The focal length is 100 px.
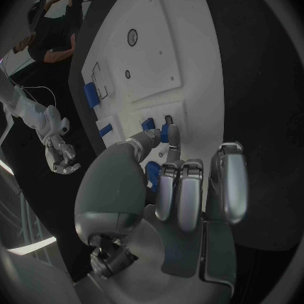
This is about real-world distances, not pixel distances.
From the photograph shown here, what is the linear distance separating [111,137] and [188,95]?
23.8 centimetres

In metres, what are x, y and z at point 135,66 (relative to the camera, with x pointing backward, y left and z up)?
(-0.122, 0.025, 0.104)

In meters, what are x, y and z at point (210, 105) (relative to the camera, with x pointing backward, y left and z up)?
(-0.097, -0.069, 0.045)

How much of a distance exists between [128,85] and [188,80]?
3.98 inches

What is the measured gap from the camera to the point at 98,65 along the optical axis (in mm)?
153

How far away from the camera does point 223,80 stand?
75 millimetres

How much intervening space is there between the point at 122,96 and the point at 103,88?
0.165 ft

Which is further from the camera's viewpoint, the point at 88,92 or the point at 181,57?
the point at 88,92

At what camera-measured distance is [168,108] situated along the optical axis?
127mm

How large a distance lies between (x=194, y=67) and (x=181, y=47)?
2.5cm

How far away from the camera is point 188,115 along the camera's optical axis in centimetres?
12.1

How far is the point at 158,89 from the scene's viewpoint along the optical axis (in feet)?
0.400

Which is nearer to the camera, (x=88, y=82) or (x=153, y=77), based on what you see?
(x=153, y=77)

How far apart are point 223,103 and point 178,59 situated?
0.067 m

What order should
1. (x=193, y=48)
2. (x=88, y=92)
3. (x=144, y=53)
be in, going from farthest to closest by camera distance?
(x=88, y=92), (x=144, y=53), (x=193, y=48)

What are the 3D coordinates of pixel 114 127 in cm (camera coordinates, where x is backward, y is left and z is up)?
(-23.7, 9.9, 5.2)

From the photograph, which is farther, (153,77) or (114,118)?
(114,118)

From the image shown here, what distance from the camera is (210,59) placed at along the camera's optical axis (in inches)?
2.83

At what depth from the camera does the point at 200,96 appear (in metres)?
0.100

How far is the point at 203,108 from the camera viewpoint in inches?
4.09

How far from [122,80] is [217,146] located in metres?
0.177

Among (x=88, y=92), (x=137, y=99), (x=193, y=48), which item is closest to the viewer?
(x=193, y=48)

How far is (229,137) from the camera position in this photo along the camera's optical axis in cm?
9.5
